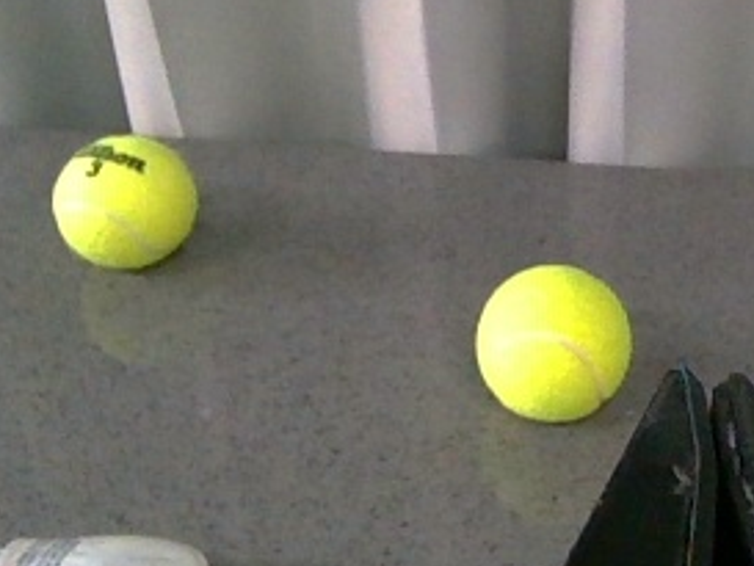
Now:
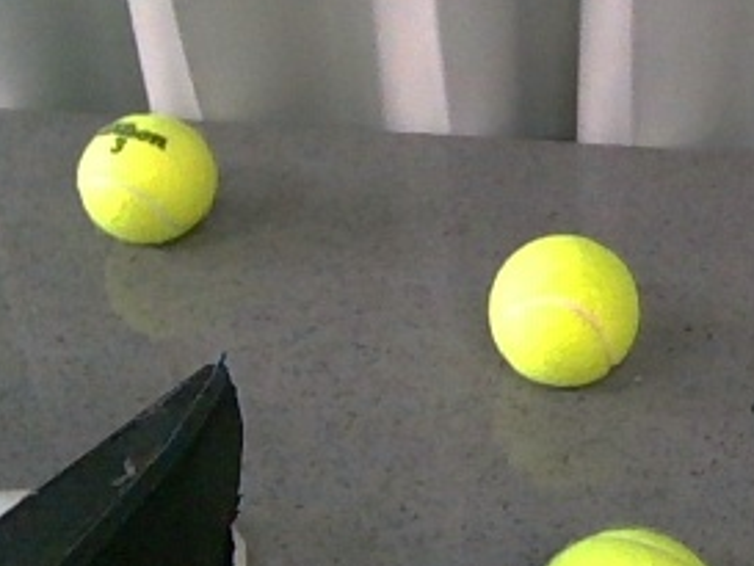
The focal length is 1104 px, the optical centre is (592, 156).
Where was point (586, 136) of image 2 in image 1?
[577, 155]
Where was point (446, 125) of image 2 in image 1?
[434, 144]
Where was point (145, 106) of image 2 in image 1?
[124, 123]
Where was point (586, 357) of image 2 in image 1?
[577, 393]
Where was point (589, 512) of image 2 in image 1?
hidden
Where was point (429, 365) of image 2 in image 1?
[414, 398]
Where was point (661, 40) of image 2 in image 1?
[654, 57]
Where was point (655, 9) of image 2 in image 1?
[649, 26]
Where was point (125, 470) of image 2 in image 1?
on the gripper
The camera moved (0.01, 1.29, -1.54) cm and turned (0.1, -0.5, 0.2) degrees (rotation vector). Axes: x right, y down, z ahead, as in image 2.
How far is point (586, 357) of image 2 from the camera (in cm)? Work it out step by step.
In image 1: (577, 393)
Lens distortion: small
With the camera's turn undone = (577, 393) rotated by (-0.1, 0.5, -0.2) degrees = (587, 395)
Parallax in y = 395 − 357 = 38 px
Pixels from centre = 395 − 156 = 239 px
Depth = (focal length × move down − pixels from centre × move ahead) ÷ parallax = (1104 × 1.29 − 239 × (-1.54)) ÷ 38 = (1424.16 − (-368.06)) ÷ 38 = 1792.22 ÷ 38 = 47.2 cm
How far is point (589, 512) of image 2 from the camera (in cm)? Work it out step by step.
In image 1: hidden, so can't triangulate
Estimated depth ≈ 44.3 cm
